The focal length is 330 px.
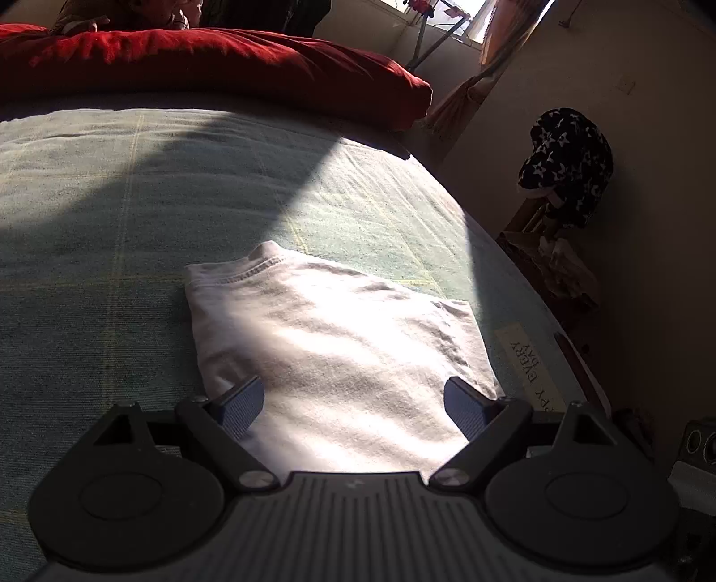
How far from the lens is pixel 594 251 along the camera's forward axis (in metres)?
1.088

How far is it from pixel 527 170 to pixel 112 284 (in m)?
1.189

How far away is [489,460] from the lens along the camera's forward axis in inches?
2.58

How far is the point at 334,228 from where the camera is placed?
0.356 m

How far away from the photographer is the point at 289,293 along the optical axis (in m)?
0.228

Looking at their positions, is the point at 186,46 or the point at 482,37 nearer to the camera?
the point at 186,46

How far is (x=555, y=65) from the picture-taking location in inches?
42.93

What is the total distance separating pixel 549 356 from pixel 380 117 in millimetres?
654

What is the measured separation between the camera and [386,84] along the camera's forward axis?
68.5 cm

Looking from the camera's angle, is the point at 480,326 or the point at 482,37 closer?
the point at 480,326

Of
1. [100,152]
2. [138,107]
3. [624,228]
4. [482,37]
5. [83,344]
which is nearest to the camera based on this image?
[83,344]

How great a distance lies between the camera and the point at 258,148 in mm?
410

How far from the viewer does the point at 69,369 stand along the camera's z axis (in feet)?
0.454

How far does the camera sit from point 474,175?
1.558 metres

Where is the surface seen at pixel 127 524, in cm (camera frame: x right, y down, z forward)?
(-4.1, 4.0, 4.0)

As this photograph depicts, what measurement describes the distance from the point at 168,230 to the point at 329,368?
0.175m

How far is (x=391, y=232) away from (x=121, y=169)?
12.88 inches

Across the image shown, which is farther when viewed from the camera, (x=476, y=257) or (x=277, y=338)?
(x=476, y=257)

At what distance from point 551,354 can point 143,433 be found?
1.568 feet

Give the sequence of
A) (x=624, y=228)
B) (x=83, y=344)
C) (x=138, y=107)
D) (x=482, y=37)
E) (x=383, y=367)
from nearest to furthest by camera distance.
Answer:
(x=83, y=344) < (x=383, y=367) < (x=138, y=107) < (x=624, y=228) < (x=482, y=37)

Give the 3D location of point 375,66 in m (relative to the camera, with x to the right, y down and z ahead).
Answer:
(0.051, -0.573, 0.672)

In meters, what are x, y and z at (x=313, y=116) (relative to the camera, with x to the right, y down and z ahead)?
(-0.084, -0.384, 0.619)

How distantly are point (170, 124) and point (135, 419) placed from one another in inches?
17.42
